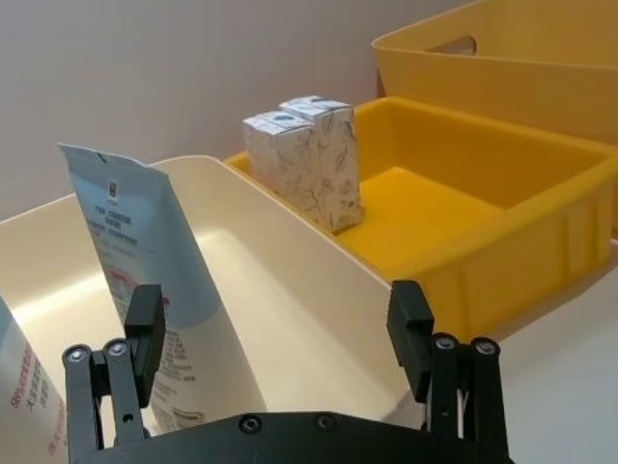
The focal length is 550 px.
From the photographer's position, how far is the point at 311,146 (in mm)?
398

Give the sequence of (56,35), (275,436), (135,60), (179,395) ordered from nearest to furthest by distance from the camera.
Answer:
(275,436)
(179,395)
(56,35)
(135,60)

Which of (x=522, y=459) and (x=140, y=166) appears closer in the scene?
(x=140, y=166)

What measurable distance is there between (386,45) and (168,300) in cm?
40.6

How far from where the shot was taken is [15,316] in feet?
1.408

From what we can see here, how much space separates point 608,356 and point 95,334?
327 millimetres

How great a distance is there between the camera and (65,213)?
1.436 ft

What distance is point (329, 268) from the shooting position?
301 millimetres

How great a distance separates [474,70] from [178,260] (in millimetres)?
298

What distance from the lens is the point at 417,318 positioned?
17.0cm

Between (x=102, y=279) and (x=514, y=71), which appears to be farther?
(x=102, y=279)

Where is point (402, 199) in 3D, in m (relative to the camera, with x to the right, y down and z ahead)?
(0.079, -0.028, 0.477)

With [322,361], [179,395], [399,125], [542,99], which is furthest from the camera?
[399,125]

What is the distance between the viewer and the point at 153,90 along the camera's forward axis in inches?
17.50

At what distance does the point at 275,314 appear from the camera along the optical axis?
14.59 inches

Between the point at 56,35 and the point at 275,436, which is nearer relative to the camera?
the point at 275,436

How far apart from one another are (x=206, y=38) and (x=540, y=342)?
0.338 meters

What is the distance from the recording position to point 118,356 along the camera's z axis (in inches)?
5.98

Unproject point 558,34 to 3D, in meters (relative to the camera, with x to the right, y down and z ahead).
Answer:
(0.249, -0.198, 0.556)

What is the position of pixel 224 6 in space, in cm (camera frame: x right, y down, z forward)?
(-7.1, -19.1, 44.7)

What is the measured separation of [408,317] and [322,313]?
0.523 ft

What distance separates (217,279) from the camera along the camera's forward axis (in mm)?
424

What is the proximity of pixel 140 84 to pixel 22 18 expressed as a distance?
0.100m
